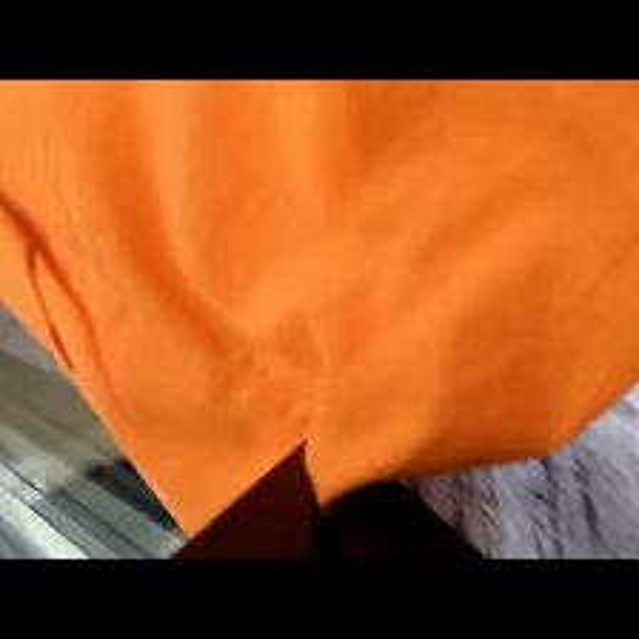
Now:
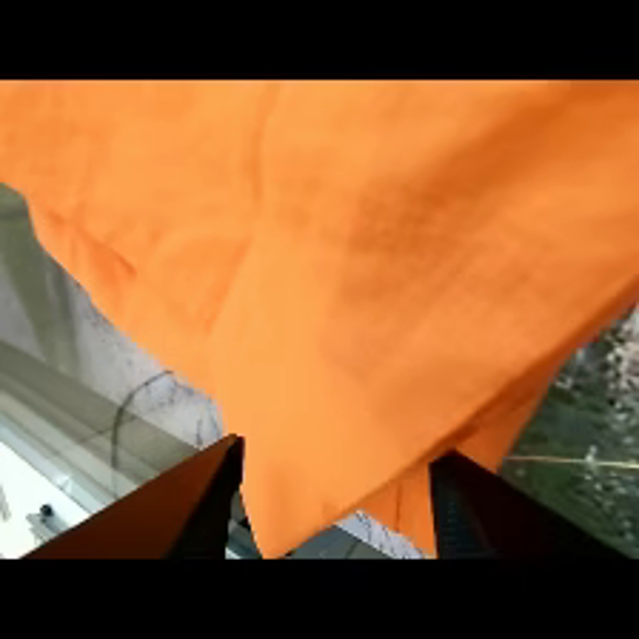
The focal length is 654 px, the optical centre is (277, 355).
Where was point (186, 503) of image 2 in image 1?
on the gripper
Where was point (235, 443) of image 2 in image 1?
on the gripper
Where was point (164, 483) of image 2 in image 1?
on the gripper
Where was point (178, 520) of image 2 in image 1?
on the gripper
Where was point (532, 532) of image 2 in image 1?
on the gripper
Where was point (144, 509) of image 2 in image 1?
on the gripper
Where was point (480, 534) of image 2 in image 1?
on the gripper
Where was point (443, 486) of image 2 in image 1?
on the gripper
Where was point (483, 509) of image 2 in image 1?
on the gripper
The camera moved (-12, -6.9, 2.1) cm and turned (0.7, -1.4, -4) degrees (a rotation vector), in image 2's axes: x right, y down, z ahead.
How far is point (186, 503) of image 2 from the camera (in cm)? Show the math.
Same point in image 1: it moves with the camera, so can't triangulate
Depth ≈ 12.4 cm
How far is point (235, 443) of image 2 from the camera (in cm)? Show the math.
Same point in image 1: it moves with the camera, so can't triangulate
Depth ≈ 16.0 cm
